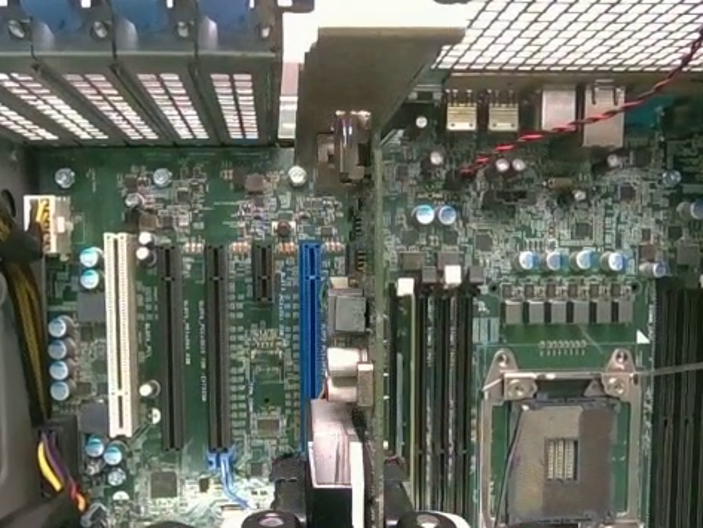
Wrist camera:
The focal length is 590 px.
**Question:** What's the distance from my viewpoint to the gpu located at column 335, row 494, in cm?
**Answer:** About 11.6 cm

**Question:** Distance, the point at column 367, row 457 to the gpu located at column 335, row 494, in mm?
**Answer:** About 13 mm

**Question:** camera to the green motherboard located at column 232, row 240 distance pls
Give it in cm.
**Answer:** About 25.5 cm

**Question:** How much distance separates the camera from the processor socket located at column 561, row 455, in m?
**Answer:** About 0.274 m

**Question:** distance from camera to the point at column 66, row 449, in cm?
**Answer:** About 22.5 cm

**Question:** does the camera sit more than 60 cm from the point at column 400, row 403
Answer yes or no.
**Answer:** No

